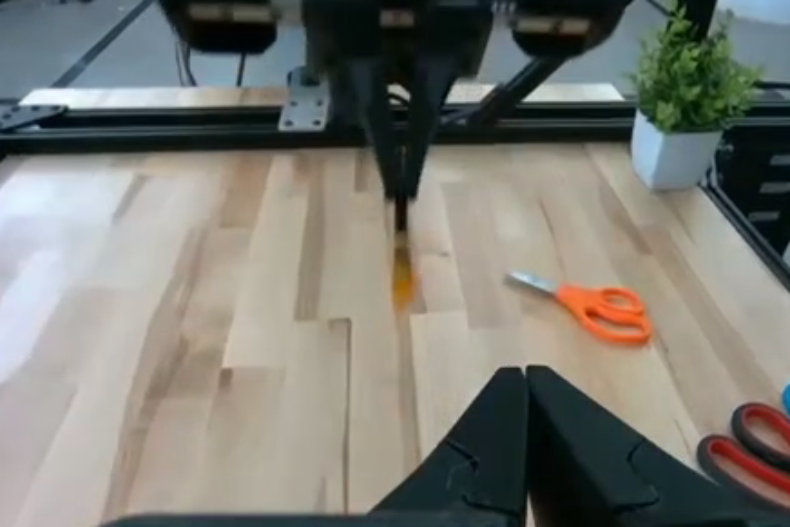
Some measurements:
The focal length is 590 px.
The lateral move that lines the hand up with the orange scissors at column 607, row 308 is 9.6 cm to the right.
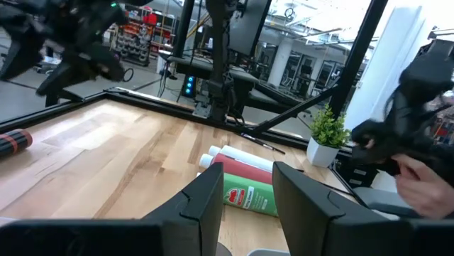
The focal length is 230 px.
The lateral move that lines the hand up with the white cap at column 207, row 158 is 5.5 cm to the left.
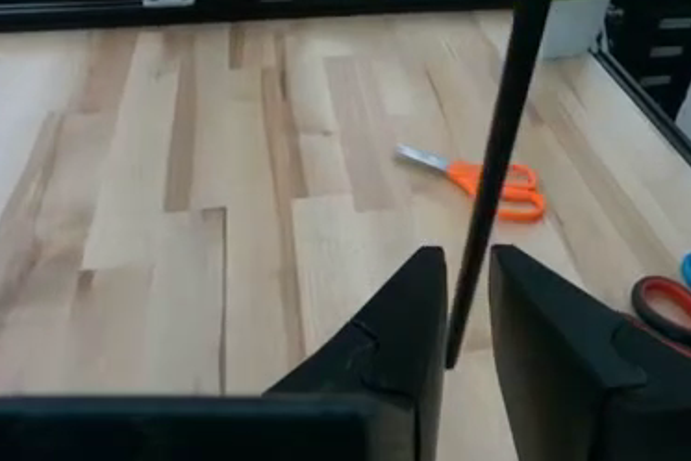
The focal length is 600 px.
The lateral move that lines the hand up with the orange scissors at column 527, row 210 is 7.0 cm to the right.
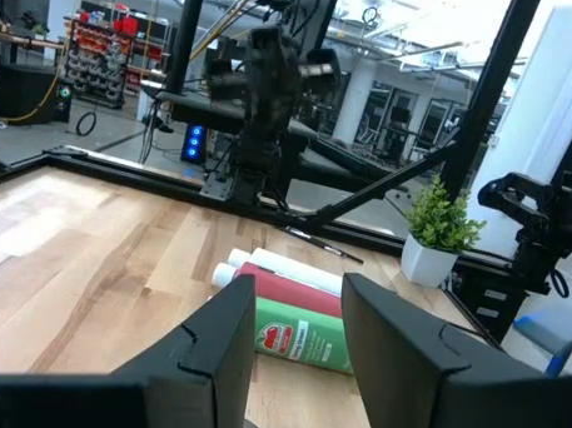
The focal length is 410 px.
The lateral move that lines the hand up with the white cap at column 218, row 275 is 6.5 cm to the left.
